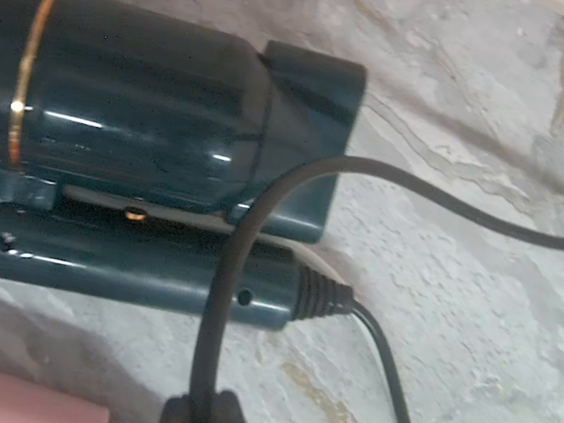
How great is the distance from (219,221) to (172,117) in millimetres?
60

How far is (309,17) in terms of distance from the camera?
0.760 ft

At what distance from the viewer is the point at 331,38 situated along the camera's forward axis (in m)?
0.23

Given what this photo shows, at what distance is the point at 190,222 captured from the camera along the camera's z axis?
20.1 cm

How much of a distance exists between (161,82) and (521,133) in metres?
0.19

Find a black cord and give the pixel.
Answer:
(212, 303)

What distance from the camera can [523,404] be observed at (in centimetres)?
26.1

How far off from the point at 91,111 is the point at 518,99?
0.21 metres

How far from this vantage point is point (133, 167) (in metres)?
0.16

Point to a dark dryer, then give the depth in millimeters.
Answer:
(119, 97), 151 millimeters

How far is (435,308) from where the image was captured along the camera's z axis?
0.25m

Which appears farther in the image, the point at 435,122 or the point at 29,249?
the point at 435,122

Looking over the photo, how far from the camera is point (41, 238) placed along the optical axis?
0.17 m

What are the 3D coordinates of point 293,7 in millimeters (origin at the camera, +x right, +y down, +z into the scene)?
(4, -91, 229)

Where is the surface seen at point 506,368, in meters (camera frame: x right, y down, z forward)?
(0.098, 0.064, 0.258)

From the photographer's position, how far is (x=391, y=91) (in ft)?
0.80

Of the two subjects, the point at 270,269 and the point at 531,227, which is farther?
the point at 531,227

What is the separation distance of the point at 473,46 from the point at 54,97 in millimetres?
204

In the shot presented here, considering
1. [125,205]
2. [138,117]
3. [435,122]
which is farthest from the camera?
[435,122]
